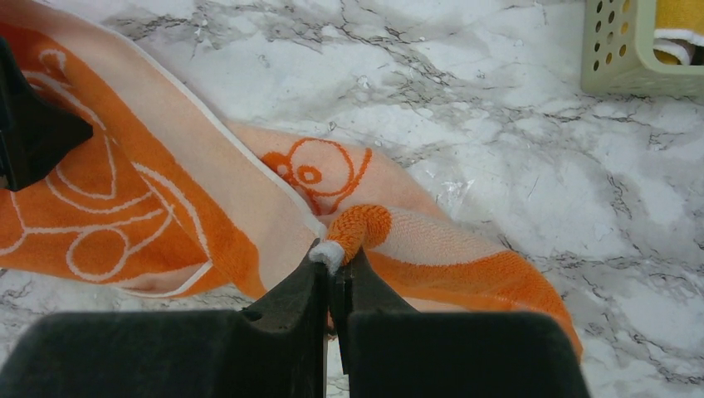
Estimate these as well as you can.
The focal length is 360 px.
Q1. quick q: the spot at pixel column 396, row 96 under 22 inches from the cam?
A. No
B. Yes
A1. B

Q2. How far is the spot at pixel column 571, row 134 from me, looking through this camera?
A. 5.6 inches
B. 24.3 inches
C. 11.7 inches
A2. C

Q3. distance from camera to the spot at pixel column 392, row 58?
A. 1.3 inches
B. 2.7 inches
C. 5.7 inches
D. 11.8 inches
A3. D

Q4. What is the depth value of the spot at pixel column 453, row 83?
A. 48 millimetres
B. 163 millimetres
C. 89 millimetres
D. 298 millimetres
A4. D

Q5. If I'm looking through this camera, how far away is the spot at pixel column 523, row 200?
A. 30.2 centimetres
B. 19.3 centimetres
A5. A

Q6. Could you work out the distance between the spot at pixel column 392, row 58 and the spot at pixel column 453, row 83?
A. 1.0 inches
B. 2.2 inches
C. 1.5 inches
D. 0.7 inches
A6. B

